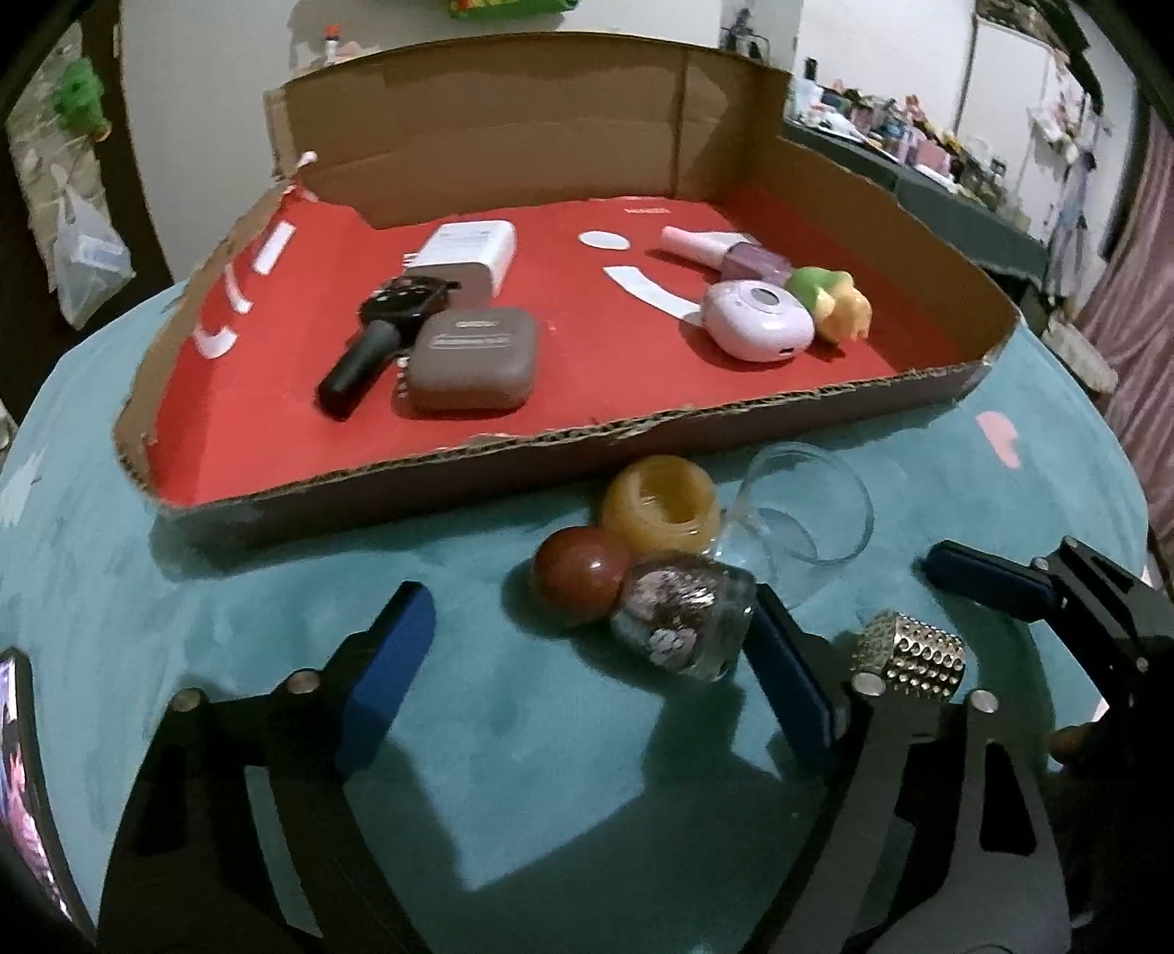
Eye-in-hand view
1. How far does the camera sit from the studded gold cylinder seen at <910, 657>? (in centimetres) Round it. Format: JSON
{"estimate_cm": 9}
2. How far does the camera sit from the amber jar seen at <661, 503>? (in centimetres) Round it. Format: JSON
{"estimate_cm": 13}
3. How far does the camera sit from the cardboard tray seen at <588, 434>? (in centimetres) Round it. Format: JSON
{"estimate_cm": 11}
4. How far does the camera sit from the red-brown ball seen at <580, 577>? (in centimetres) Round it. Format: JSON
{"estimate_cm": 11}
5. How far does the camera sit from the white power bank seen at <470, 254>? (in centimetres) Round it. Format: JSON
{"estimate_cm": 19}
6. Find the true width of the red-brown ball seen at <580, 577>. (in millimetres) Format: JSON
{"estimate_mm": 23}
